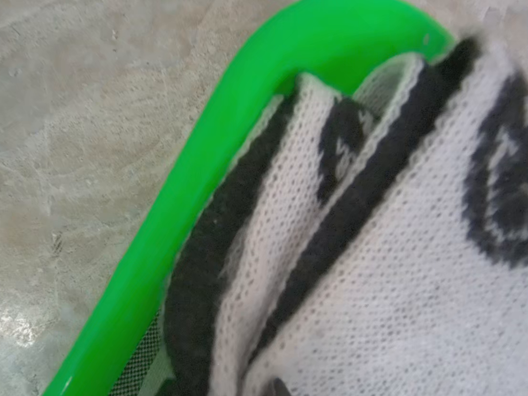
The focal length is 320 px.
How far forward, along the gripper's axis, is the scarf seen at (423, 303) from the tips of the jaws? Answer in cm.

About 1.6 centimetres.

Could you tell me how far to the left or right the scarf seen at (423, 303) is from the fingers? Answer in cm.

6.3 centimetres to the right.

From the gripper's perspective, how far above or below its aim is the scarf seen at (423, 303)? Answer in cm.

1.3 centimetres up.

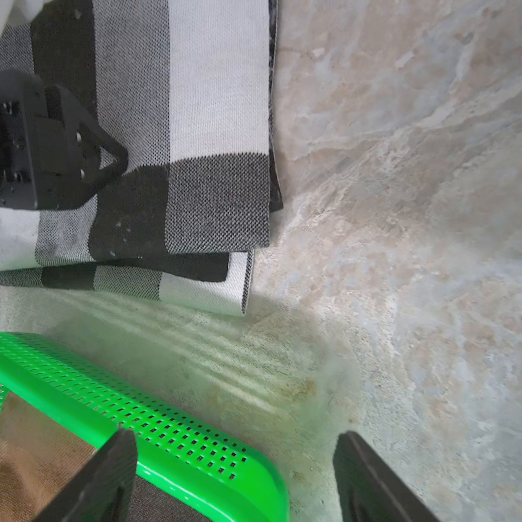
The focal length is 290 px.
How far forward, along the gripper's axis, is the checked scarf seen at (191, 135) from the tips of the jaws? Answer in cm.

About 18.6 centimetres.

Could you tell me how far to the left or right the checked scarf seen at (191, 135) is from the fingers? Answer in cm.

4.0 centimetres to the left.

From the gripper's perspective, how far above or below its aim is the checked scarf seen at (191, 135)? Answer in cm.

7.2 centimetres up.

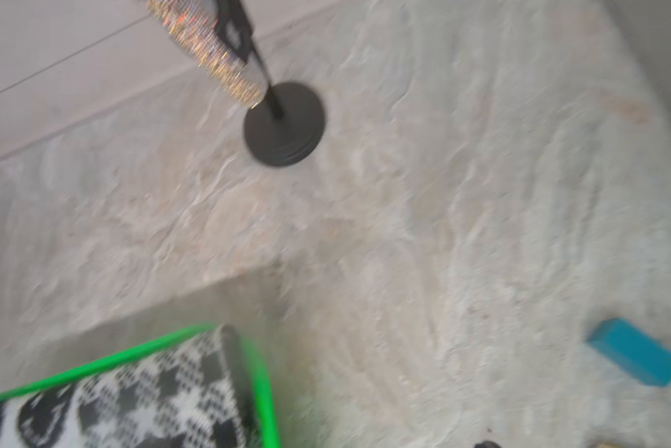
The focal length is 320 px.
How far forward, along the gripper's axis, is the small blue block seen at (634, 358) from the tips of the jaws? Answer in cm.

About 13.9 centimetres.

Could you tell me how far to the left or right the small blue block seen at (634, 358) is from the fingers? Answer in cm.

25.5 centimetres to the right.

